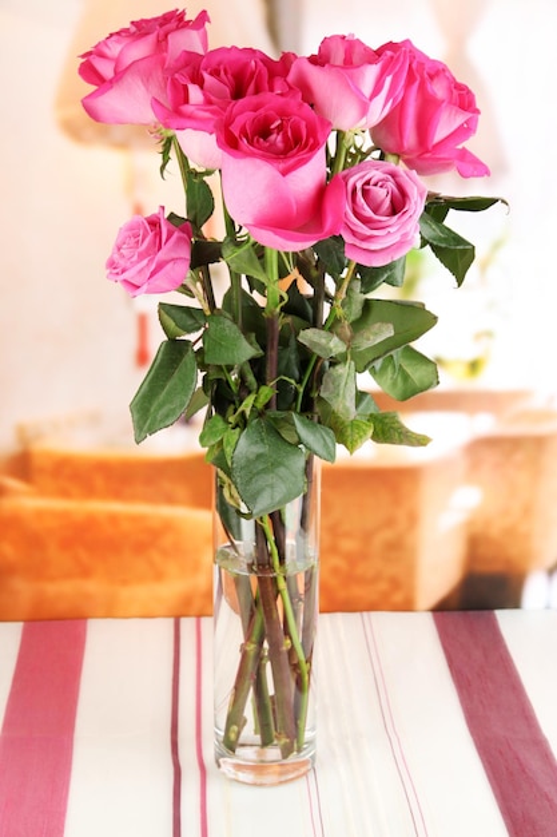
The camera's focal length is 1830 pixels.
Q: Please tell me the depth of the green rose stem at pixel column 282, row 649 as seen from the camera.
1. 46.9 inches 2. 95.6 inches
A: 1
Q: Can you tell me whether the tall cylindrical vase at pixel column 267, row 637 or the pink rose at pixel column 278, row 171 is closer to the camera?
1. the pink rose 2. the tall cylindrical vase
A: 1
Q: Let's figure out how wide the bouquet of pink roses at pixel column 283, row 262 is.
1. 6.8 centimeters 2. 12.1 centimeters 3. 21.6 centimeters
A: 3
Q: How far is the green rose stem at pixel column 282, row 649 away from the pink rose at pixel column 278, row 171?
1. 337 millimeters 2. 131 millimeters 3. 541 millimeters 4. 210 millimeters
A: 1
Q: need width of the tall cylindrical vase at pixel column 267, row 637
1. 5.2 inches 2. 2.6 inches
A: 2
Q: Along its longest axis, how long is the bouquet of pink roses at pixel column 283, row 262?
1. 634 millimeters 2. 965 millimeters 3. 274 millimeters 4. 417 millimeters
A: 4
